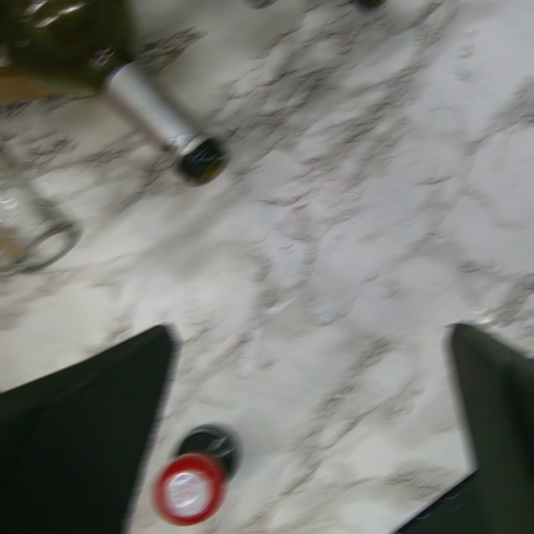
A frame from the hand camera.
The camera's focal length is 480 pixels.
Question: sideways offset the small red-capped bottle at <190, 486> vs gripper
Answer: left: 68 millimeters

